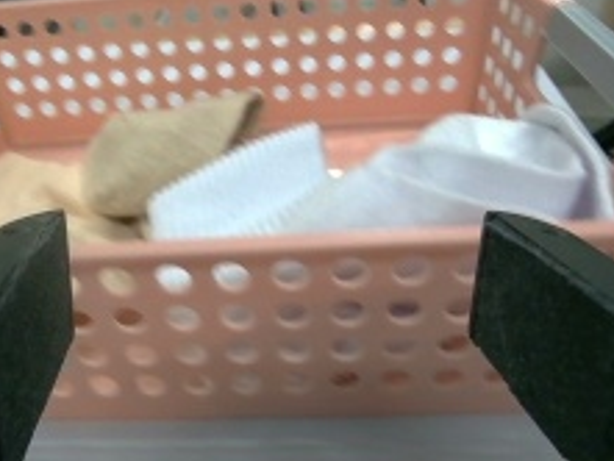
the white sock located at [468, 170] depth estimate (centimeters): 18.4
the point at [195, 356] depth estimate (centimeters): 17.5
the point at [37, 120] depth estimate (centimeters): 33.2
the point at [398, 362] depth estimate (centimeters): 18.1
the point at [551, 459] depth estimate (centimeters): 19.2
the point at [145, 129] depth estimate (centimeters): 25.1
